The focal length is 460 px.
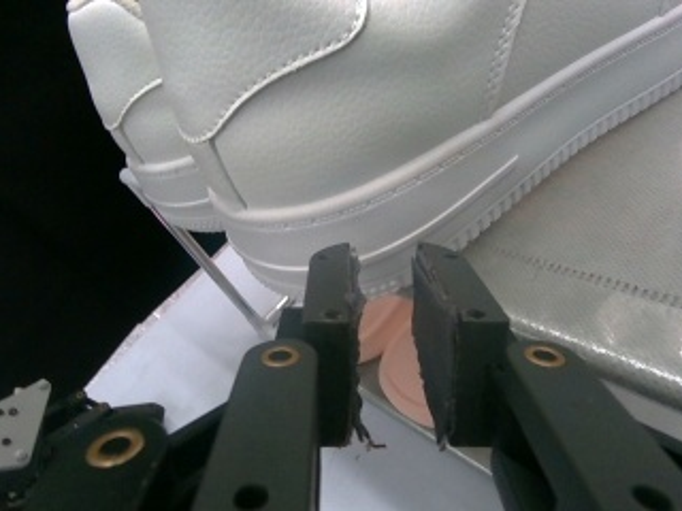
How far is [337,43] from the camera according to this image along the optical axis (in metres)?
0.111

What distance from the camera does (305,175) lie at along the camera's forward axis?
0.418 feet

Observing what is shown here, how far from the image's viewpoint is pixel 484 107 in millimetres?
130

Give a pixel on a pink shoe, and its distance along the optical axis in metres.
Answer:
(384,328), 0.345 metres

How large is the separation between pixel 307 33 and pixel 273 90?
0.016 m

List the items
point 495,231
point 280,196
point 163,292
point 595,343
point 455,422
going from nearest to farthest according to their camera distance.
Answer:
point 455,422, point 595,343, point 280,196, point 495,231, point 163,292

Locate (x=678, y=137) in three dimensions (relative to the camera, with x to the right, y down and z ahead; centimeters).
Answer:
(11.4, -4.0, 15.4)

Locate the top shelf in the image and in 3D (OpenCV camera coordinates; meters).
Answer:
(663, 237), at (0.091, -0.005, 0.129)

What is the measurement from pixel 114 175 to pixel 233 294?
0.949 meters

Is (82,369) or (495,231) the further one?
(82,369)

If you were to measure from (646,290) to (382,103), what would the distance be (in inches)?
3.32

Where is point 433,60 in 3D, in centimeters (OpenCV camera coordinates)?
(2.4, -5.0, 11.7)

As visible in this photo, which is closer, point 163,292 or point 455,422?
point 455,422

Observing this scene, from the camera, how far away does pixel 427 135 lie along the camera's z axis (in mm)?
127

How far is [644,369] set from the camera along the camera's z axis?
0.104 metres

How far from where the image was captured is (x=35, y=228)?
1.077 meters

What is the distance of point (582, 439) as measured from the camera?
5.2cm

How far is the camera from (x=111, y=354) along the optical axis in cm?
132.4

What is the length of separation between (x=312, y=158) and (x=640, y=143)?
0.388 feet
